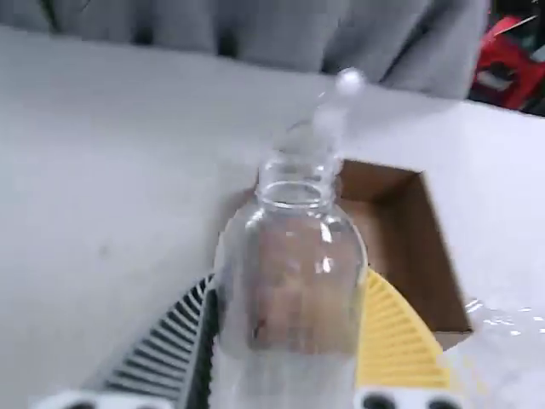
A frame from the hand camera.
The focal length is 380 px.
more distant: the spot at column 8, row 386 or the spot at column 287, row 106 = The spot at column 287, row 106.
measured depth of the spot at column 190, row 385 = 8.0 cm.
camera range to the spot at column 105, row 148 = 36.7 cm.
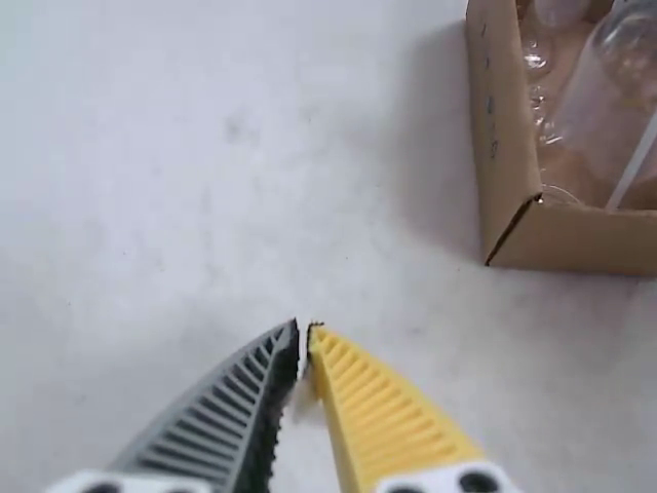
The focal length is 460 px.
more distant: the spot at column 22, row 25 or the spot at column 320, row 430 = The spot at column 22, row 25.
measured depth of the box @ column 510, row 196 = 15.6 cm.
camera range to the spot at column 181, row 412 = 9.4 cm.
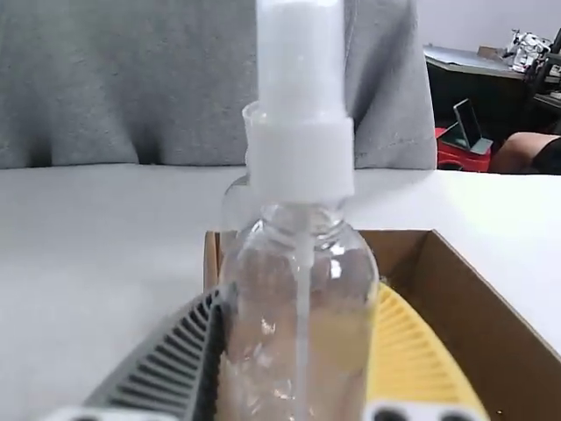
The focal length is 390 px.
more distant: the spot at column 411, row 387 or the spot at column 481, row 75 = The spot at column 481, row 75.
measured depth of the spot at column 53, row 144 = 37.2 cm.
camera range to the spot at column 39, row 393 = 20.1 cm.
